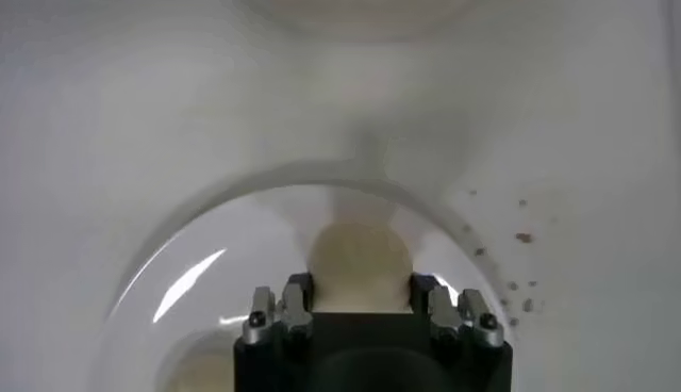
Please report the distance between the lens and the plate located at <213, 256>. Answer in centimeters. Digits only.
29.3
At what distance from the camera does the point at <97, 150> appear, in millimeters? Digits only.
300
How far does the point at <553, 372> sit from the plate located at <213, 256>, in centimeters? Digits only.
32.1
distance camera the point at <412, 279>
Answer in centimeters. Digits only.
22.0
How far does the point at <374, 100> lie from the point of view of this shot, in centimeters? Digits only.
32.1
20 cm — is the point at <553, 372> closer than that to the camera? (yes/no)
No.
